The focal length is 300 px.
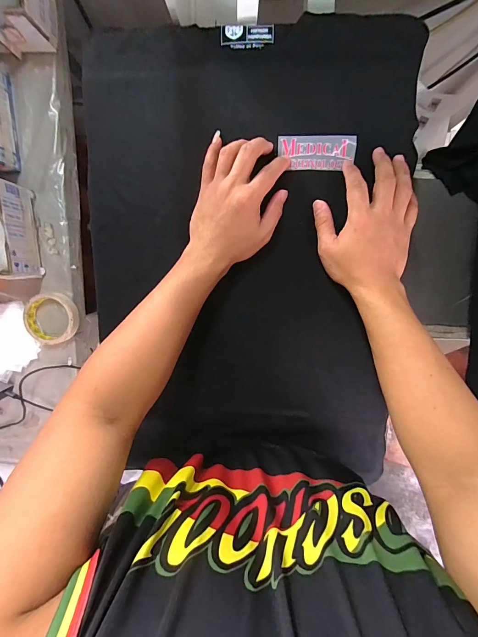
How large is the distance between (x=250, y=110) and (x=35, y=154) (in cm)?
39.7

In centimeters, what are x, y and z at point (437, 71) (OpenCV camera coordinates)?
(51.2, -63.8, 77.3)

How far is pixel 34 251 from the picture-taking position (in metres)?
0.53

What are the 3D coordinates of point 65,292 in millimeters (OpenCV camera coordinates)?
(-320, -49, 553)

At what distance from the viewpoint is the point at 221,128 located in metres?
0.37

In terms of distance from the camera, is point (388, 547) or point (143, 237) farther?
point (143, 237)

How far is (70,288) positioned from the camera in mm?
557

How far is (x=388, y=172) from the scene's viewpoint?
0.34 metres

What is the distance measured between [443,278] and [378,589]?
0.42 metres

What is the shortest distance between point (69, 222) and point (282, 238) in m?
0.40

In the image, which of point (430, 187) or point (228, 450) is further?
point (430, 187)

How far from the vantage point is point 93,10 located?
1.811 ft

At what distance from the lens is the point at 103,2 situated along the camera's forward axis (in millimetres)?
555

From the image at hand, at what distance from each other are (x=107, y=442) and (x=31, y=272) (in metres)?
0.40

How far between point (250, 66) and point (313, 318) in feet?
1.07

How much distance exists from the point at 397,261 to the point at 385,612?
314 mm

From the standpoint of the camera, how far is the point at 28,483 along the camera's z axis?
0.753 feet

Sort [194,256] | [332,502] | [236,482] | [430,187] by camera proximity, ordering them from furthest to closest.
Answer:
1. [430,187]
2. [194,256]
3. [236,482]
4. [332,502]

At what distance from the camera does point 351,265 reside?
1.123 ft

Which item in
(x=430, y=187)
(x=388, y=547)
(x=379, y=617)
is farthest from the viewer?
(x=430, y=187)

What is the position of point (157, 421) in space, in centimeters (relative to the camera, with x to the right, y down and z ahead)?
(-12.2, 15.4, 44.7)

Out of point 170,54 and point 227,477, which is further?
point 170,54

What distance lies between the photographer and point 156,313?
1.084ft
